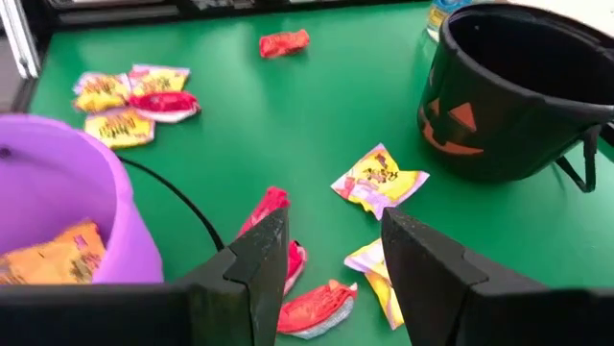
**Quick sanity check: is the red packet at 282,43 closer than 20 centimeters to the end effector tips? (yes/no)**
No

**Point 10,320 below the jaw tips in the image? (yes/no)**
Yes.

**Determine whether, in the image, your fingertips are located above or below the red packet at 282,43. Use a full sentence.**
In the image, the fingertips are below the red packet at 282,43.

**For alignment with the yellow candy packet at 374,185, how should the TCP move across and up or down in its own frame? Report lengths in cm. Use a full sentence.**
In the gripper's own frame, pointing the fingers straight at the yellow candy packet at 374,185 calls for a shift of 6.0 centimeters to the right and 7.2 centimeters down.

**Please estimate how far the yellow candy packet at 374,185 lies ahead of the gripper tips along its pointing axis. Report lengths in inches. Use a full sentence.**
Along where the gripper points, the separation between its tips and the yellow candy packet at 374,185 is 7.9 inches.

